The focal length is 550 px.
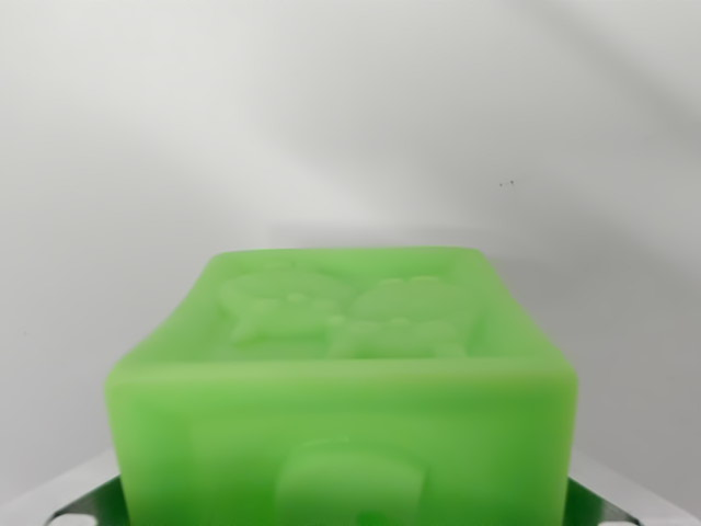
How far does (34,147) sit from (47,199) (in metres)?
0.012

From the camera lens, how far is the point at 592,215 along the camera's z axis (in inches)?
5.36

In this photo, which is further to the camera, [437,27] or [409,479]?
[437,27]

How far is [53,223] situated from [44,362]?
3.8cm

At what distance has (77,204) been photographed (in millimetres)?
135

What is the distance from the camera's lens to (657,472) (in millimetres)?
157

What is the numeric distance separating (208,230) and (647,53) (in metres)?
0.110

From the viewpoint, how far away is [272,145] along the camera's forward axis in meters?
0.131

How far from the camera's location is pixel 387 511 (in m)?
0.076

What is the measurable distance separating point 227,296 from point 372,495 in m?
0.038

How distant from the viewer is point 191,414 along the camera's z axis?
7.2cm

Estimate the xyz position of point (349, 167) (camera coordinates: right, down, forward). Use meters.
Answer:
(-0.002, -0.023, 0.132)

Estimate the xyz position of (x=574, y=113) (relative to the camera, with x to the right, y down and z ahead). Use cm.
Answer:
(5.0, -3.5, 12.9)

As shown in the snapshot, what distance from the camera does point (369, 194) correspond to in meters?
0.134

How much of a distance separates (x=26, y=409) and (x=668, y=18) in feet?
0.609

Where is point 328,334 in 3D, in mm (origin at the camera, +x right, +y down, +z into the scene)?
(-5, 10, 82)

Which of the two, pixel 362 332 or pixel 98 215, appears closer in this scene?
pixel 362 332

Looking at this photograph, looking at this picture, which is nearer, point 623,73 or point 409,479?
point 409,479

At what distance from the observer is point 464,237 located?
0.138 m

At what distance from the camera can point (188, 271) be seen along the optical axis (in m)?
0.140

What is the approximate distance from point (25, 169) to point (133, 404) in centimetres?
8.9
